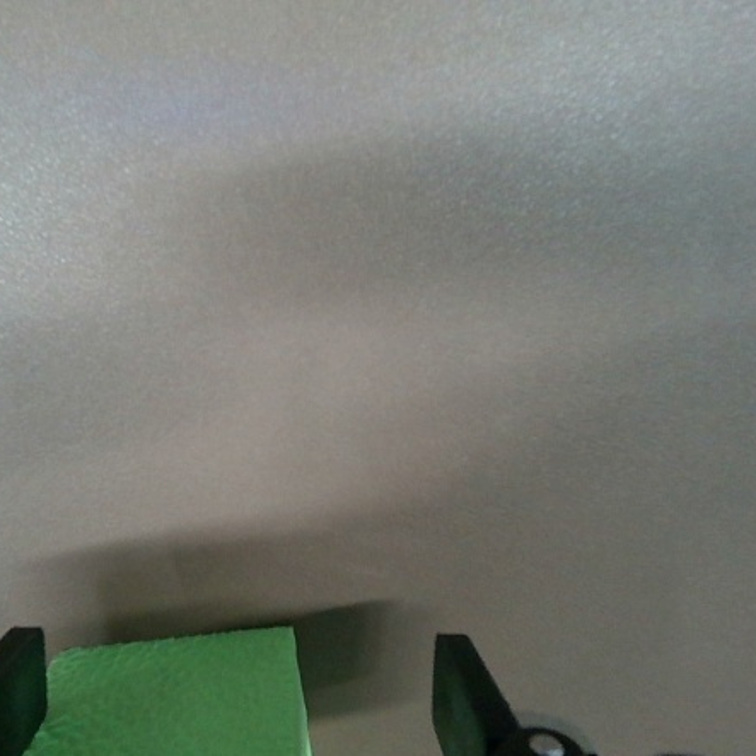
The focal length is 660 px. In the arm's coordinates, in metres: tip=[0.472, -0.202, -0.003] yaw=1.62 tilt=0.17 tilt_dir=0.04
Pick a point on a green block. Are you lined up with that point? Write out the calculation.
Green block: pixel (183, 726)
Going straight down, the gripper lands at: (241, 657)
Offset right in the picture ≈ -0.010 m
Offset up in the picture ≈ 0.008 m (as if seen from straight overhead; perspective puts the point's pixel below the landing spot)
Picture right, in the arm's axes = (cos(yaw), sin(yaw)) = (cos(1.62), sin(1.62)) = (-0.049, 0.999)
Picture up, in the arm's axes = (-sin(yaw), cos(yaw)) = (-0.999, -0.049)
Move = offset right · picture right + offset up · picture up = -0.010 · (-0.049, 0.999) + 0.008 · (-0.999, -0.049) = (-0.008, -0.010) m
New position = tip + move = (0.472, -0.202) + (-0.008, -0.010) = (0.464, -0.212) m
Distance to move = √((-0.008)² + (-0.010)²) = 0.013 m
Lined up (within 0.02 m)? 0.013 < 0.02, so yes
